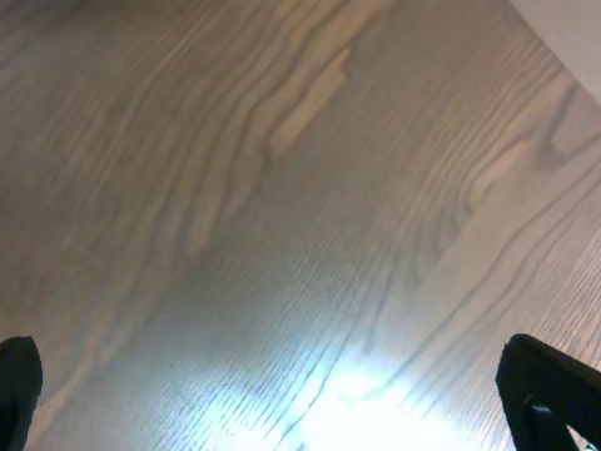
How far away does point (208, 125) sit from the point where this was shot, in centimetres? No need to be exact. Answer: ~34 cm
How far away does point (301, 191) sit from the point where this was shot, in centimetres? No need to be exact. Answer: ~36 cm
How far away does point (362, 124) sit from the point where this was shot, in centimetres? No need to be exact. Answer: ~37 cm
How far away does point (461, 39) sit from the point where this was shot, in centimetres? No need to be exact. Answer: ~40 cm
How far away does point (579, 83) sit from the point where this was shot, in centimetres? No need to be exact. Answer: ~43 cm
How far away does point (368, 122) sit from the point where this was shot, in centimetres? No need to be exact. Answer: ~37 cm
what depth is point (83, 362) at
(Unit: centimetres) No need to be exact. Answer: ~31 cm
